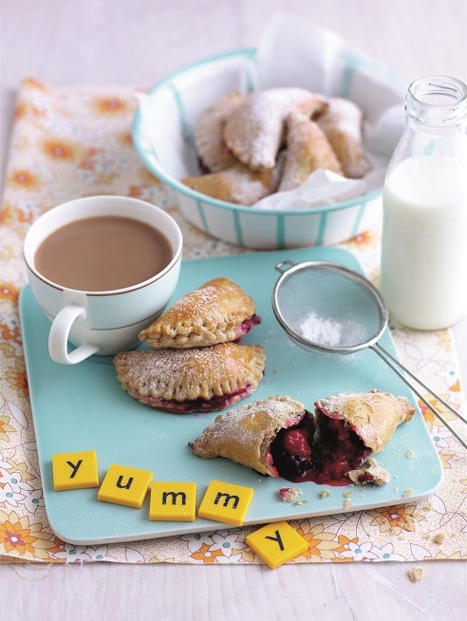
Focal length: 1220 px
farther from lens, the white teacup at (x=102, y=306) or the white ceramic bowl at (x=183, y=160) = The white ceramic bowl
the pastry crumb at (x=369, y=474) depth (from camera) = 72 centimetres
the white teacup at (x=102, y=306) width, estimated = 10 centimetres
the berry pasty with powdered sugar at (x=306, y=434) longest dimension = 13 centimetres
